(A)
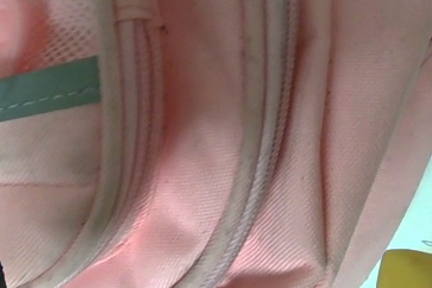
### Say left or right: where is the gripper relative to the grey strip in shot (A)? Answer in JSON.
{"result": "right"}

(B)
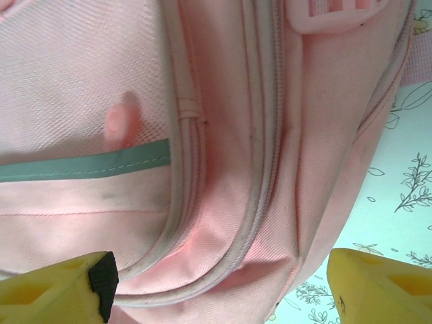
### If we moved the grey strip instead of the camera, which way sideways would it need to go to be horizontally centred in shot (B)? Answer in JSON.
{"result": "right"}

